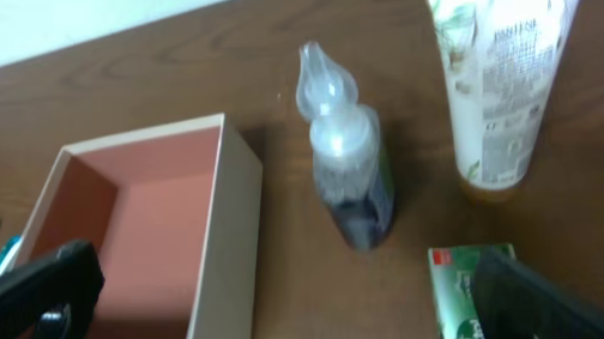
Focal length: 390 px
Are both of these false from the camera's view: 'the white bottle at (351, 170) is right of the gripper' and 'the gripper is left of the white bottle at (351, 170)'?

no

If the small green packet at (453, 261) were stacked directly on top of the white bottle at (351, 170), which way would the small green packet at (453, 261) have to shift sideways in the image: left or right?

left

If the image were rotated by two quarter turns, would the small green packet at (453, 261) sit on the right or left?

left

After a quarter turn clockwise of the image, which of the small green packet at (453, 261) or the white bottle at (351, 170) lies closer to the left edge?

the small green packet

